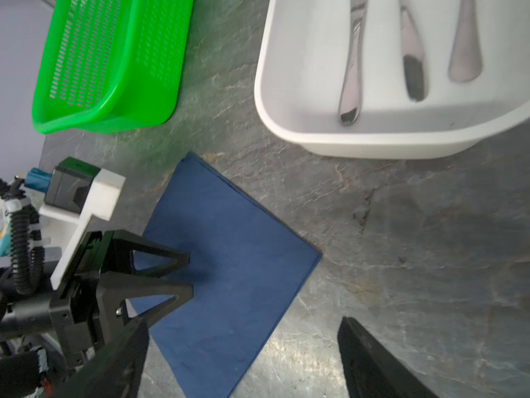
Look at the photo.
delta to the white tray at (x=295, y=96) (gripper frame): right 5 cm, then up 7 cm, then forward 18 cm
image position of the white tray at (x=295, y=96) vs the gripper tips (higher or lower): higher
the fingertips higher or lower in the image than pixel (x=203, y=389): higher
